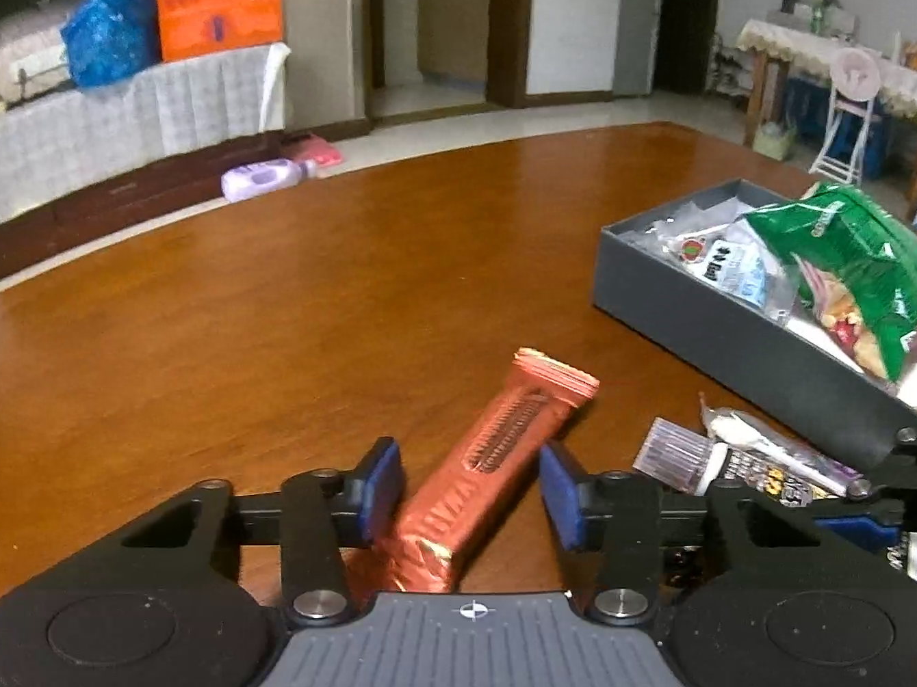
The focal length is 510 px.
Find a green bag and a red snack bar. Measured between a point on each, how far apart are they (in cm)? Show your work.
Green bag: pixel (853, 266), depth ~ 21.6 cm
Red snack bar: pixel (497, 471), depth ~ 16.7 cm
Gap across the image ~ 21.1 cm
Depth gap = 21.6 - 16.7 = 4.9 cm
Distance = sqrt(gap across the image**2 + depth gap**2) = sqrt(21.1**2 + 4.9**2) = 21.7 cm
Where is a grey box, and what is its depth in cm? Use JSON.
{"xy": [722, 334], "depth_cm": 21.0}
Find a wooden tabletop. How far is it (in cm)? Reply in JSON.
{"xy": [257, 327], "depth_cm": 25.4}
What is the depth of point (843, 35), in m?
2.529
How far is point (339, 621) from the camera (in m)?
0.061
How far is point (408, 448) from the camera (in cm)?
19.7
